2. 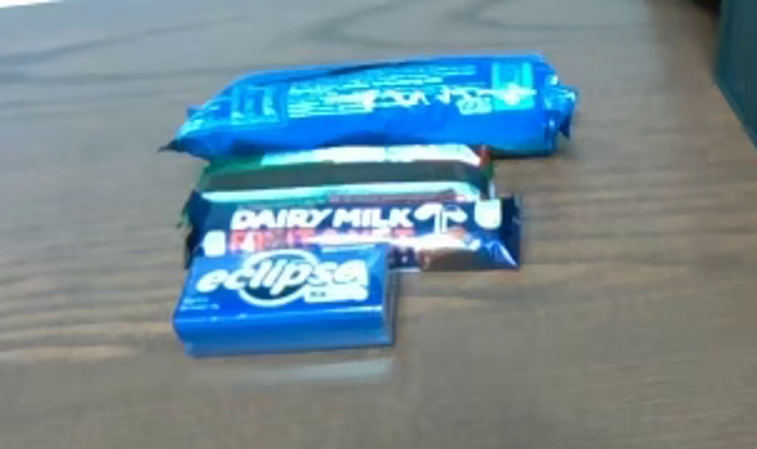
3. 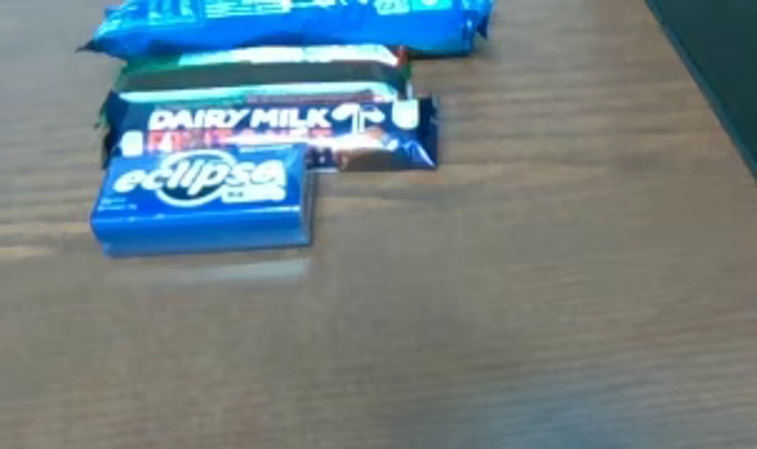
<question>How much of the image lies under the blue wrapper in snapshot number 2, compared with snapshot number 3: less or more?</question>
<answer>less</answer>
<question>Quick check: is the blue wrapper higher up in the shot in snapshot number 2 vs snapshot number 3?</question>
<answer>no</answer>
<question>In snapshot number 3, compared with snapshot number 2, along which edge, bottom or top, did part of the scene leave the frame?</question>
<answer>top</answer>
